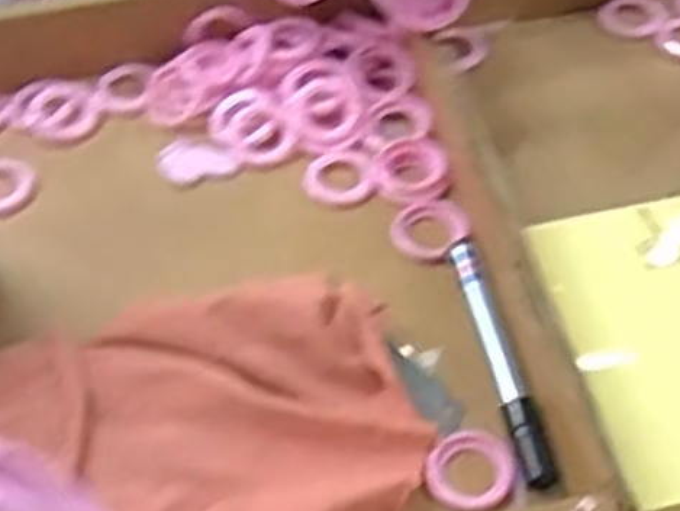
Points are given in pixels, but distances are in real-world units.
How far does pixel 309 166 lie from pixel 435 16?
103 millimetres

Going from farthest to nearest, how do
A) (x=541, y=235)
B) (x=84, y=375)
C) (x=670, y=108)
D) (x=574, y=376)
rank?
(x=670, y=108), (x=541, y=235), (x=84, y=375), (x=574, y=376)

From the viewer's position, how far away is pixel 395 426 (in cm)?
49.1

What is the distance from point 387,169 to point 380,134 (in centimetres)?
3.5

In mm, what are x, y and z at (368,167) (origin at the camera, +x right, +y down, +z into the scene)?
(16, -47, 601)

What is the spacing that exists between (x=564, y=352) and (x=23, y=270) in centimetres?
27.3

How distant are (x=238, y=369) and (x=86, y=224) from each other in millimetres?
136

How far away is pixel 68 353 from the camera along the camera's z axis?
1.696 ft

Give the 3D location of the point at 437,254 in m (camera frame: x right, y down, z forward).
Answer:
(0.049, 0.000, 0.559)

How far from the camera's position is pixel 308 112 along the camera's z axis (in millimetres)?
626

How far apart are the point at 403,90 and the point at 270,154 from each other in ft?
0.276

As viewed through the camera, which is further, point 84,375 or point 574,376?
point 84,375

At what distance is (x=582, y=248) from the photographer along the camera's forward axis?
1.821ft

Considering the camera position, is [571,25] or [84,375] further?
[571,25]

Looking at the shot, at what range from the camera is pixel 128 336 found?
0.506 meters

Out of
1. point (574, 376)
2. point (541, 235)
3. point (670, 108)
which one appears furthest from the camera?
point (670, 108)

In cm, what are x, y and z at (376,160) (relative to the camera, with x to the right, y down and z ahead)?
(2.0, -5.1, 60.2)

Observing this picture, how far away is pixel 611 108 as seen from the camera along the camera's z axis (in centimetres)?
62.4

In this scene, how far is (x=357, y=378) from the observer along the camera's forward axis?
0.503 meters

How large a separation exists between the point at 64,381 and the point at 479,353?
18.7cm

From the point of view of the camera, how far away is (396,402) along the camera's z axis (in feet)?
1.635

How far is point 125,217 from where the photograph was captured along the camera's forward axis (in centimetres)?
59.0

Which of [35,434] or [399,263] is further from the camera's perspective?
[399,263]
